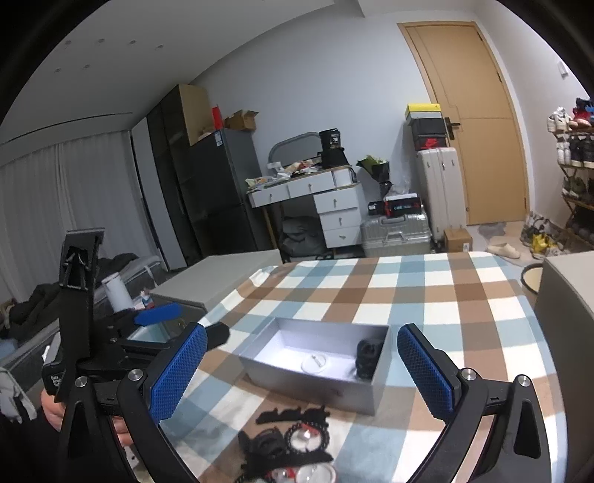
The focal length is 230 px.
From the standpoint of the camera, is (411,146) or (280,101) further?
(280,101)

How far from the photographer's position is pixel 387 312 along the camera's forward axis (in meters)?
0.390

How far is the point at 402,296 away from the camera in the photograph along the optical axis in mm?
421

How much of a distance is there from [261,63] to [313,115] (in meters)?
0.955

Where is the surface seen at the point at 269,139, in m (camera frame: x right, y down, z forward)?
(-0.364, -1.256, 2.182)

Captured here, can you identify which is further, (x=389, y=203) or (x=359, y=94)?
(x=359, y=94)

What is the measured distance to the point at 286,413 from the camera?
0.232m

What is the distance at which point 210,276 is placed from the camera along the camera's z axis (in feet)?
2.367

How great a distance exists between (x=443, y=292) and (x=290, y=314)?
12.51 inches

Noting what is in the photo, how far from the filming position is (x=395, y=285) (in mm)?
464

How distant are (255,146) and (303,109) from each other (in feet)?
2.222

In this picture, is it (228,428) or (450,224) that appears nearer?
(228,428)

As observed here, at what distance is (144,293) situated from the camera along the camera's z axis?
1083 mm

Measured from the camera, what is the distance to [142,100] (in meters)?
1.839

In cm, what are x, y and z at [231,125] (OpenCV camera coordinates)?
(-77.8, -143.5, 209.5)

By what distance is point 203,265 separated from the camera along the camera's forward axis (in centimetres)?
87.8

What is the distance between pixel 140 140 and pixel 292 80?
2224 millimetres
